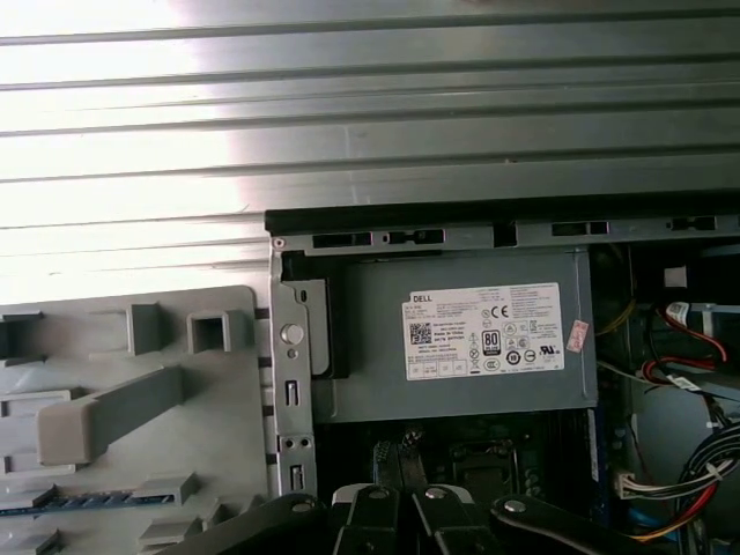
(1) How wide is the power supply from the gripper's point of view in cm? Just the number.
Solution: 7.9
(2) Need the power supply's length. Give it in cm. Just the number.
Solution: 11.5
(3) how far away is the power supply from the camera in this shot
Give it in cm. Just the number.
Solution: 22.1
